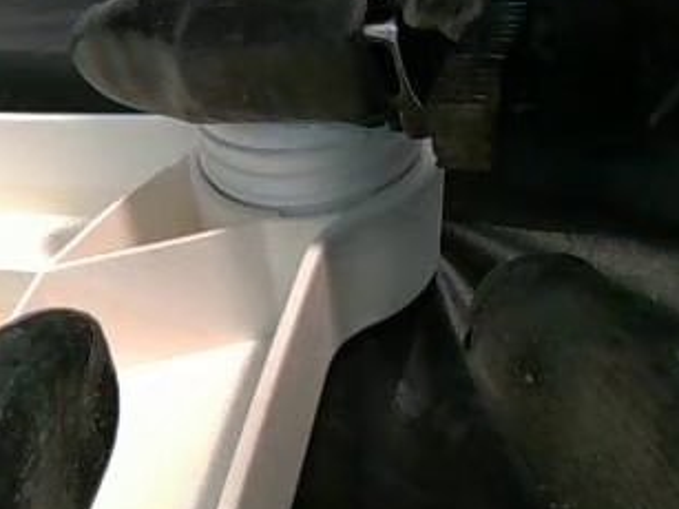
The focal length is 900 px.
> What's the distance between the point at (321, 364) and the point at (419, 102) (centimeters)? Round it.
6 cm
